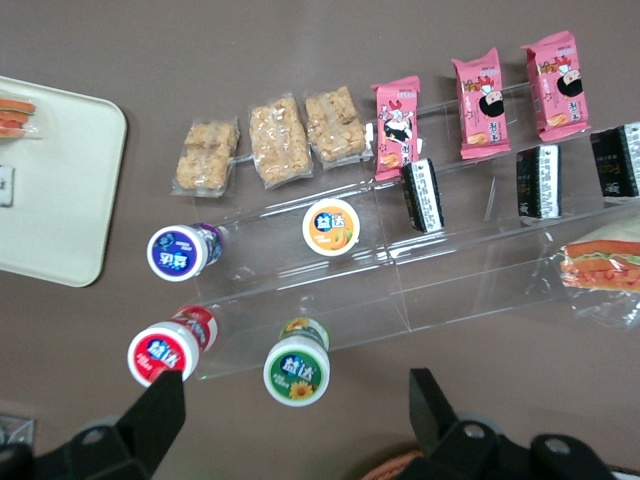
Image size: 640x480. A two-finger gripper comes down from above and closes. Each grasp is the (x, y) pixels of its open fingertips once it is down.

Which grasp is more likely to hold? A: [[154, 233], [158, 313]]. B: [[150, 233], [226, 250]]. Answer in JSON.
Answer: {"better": "B", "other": "slips"}

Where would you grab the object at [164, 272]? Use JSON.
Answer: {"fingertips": [[176, 216], [196, 284]]}

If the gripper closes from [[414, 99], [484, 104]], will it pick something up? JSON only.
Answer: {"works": false, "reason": "finger_hits_object"}

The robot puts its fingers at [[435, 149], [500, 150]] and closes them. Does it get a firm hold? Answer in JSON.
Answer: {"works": false, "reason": "finger_hits_object"}

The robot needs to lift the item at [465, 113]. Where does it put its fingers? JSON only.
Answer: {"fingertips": [[442, 103], [506, 112]]}

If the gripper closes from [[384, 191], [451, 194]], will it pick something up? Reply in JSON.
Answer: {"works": true}

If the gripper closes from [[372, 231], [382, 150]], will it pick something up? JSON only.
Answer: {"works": false, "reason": "misses"}

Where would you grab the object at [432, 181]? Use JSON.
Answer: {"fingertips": [[395, 202], [442, 191]]}

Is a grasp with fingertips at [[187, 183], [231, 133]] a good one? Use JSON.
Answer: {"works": false, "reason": "too_narrow"}

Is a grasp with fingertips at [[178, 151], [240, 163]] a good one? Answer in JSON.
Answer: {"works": true}

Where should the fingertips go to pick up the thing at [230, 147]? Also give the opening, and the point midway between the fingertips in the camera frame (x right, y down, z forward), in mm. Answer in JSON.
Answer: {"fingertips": [[178, 152], [241, 162]], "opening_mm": 86, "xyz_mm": [-152, -110, 508]}

